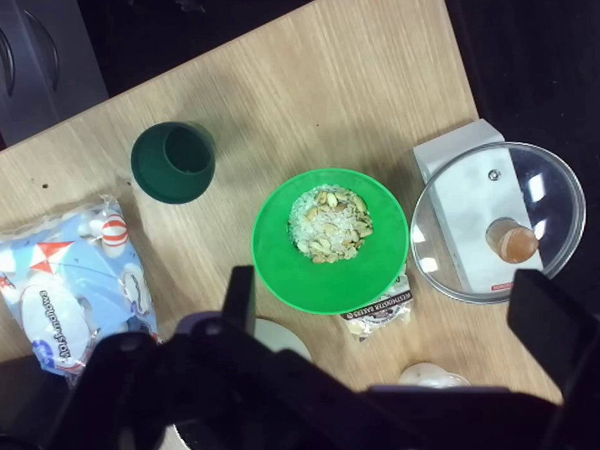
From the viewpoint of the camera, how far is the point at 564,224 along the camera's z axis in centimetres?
49.6

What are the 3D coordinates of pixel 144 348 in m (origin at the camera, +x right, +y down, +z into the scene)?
(-0.035, 0.028, 0.105)

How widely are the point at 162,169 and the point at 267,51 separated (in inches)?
6.32

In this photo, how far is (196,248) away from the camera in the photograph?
0.541 m

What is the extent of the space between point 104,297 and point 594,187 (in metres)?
1.489

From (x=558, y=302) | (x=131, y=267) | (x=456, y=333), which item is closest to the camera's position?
(x=558, y=302)

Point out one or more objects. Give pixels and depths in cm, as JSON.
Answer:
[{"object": "pot", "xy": [280, 337], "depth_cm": 56.5}, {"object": "bowl", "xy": [330, 292], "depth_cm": 51.2}, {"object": "small packet", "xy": [385, 308], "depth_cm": 55.2}]

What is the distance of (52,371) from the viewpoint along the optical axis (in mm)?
503

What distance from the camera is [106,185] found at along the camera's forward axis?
512 millimetres

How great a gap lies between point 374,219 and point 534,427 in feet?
1.458

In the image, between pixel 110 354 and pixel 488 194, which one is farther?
pixel 488 194

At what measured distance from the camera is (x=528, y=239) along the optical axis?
440 mm

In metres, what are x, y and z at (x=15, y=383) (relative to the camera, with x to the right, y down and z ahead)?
(-0.309, 0.172, 0.508)

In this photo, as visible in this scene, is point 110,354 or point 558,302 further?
point 558,302

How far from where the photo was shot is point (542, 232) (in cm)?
50.9

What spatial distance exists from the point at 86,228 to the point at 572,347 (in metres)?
0.457

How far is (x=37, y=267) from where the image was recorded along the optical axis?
474 millimetres

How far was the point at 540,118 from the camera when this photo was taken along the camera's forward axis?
1.376 metres
